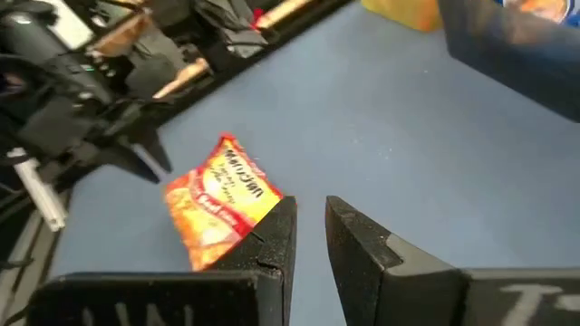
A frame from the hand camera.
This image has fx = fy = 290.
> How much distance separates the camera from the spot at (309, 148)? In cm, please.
~33.9 cm
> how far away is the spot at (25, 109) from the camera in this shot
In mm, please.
~271 mm
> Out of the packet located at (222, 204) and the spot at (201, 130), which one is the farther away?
The spot at (201, 130)
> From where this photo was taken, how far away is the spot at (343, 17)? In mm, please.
~502 mm
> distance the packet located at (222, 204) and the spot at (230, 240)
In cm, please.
~4.0 cm
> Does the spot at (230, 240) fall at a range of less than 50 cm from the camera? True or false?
True
